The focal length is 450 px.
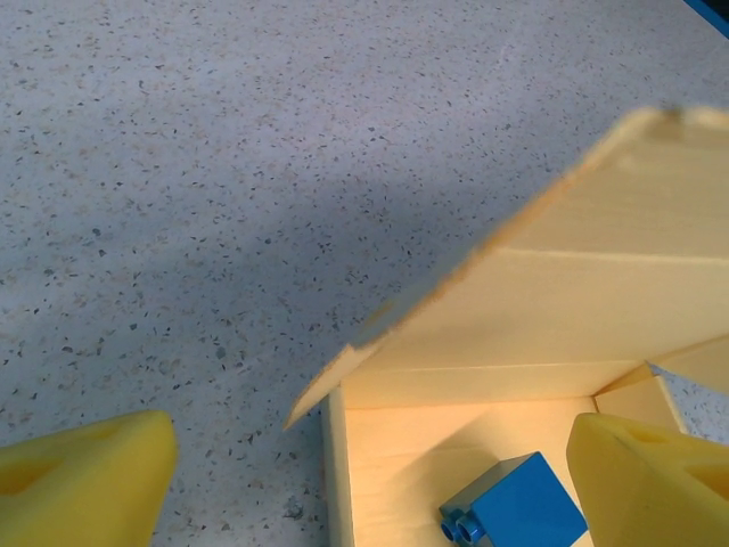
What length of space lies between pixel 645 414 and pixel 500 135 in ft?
0.665

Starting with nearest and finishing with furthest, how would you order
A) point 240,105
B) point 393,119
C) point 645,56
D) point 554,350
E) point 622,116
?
point 554,350
point 240,105
point 393,119
point 622,116
point 645,56

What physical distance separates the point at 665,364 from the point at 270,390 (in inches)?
6.95

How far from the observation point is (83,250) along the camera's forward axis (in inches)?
7.97

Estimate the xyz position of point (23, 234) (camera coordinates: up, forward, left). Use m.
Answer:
(0.018, 0.199, 0.155)

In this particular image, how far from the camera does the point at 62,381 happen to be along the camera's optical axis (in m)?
0.176

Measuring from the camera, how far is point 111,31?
0.271 meters

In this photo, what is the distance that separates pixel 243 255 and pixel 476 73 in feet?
0.803

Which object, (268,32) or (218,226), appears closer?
(218,226)

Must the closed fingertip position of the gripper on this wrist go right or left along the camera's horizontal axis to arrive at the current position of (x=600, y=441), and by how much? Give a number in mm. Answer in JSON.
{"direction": "right", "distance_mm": 42}

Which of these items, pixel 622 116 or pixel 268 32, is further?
pixel 622 116

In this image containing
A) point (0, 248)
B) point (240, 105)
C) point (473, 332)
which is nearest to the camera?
point (473, 332)

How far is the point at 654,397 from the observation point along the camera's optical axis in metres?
0.204

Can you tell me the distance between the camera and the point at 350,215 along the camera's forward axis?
0.250 meters

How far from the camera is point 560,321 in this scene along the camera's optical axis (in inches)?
5.23

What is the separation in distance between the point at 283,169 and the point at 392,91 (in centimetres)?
11.1

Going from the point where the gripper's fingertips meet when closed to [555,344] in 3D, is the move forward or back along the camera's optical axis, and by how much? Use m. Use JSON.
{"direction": "forward", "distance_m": 0.063}

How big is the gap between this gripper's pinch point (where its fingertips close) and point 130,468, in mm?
45

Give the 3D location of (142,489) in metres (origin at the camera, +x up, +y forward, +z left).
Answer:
(-0.040, 0.082, 0.041)

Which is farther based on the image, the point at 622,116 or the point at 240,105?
the point at 622,116

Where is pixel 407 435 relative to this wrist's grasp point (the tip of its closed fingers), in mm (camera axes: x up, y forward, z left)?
(-39, 107, -18)

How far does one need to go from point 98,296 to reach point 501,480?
0.186 meters

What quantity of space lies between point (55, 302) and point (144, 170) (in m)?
0.080

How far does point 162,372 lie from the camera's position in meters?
0.187

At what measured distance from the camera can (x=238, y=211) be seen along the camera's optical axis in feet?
0.765

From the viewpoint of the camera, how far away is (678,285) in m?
0.115

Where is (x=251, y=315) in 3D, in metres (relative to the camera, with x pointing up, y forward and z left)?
(-0.020, 0.208, 0.053)
